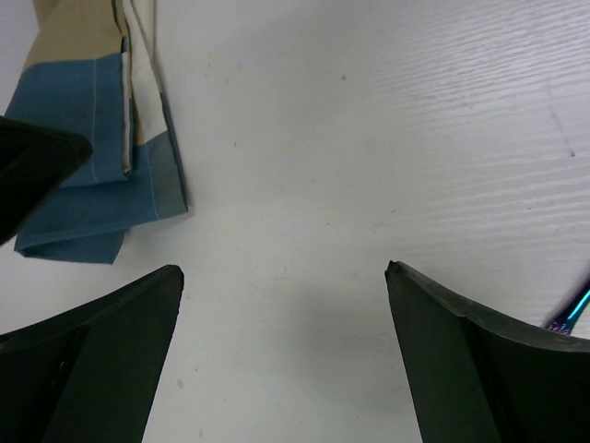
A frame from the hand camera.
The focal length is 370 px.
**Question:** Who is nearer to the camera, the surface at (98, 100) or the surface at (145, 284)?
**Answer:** the surface at (145, 284)

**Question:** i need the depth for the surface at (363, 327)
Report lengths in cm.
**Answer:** 23.3 cm

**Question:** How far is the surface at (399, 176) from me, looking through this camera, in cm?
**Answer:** 21.0 cm

